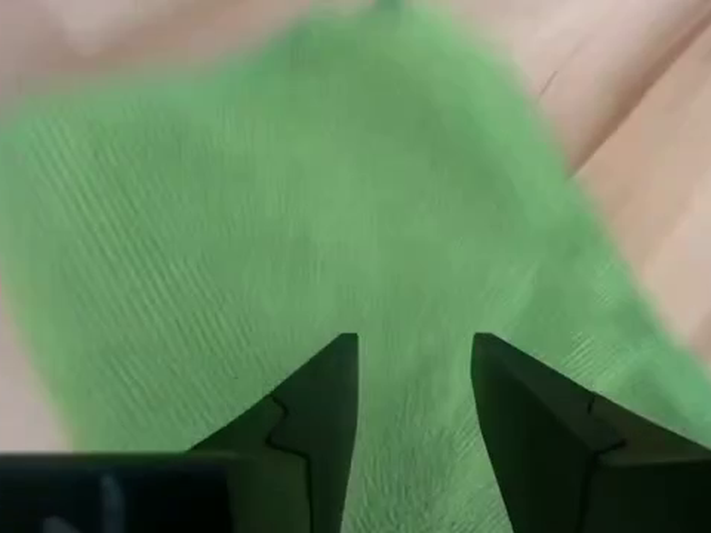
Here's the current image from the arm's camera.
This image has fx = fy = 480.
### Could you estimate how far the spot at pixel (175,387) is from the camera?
128 millimeters

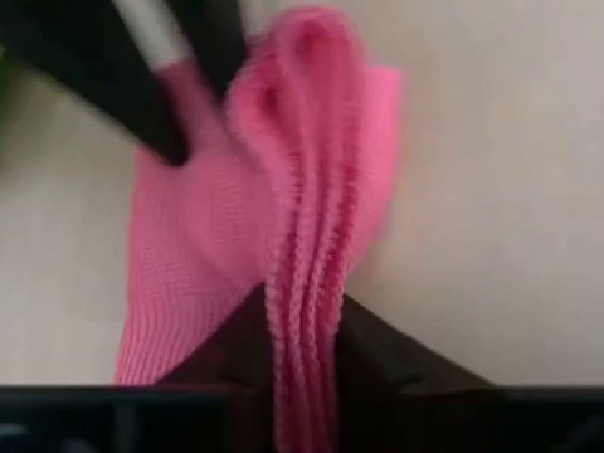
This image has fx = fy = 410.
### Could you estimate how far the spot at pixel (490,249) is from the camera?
102 millimeters

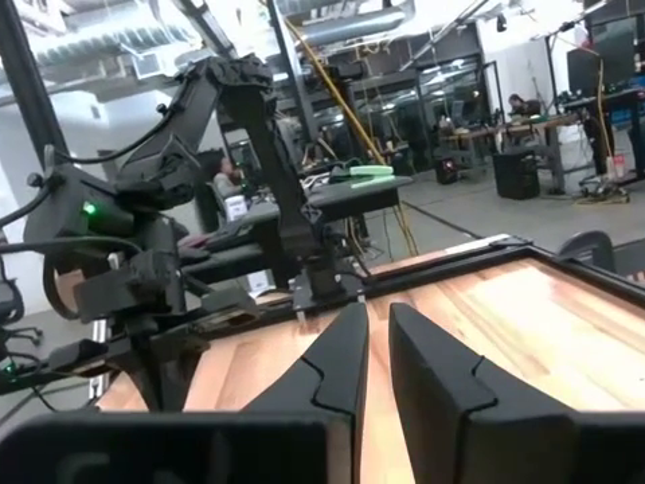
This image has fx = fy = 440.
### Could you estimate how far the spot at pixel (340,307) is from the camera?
749 millimeters

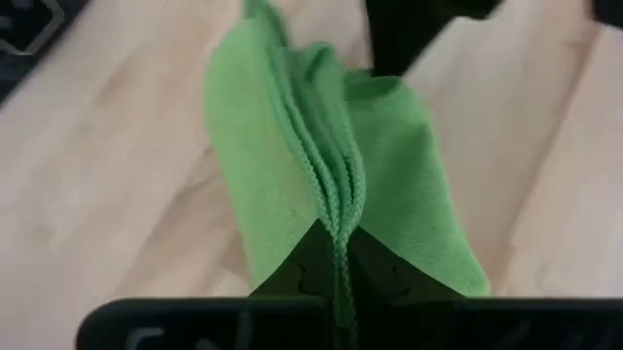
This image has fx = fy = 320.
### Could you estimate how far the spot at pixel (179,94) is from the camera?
214 millimeters

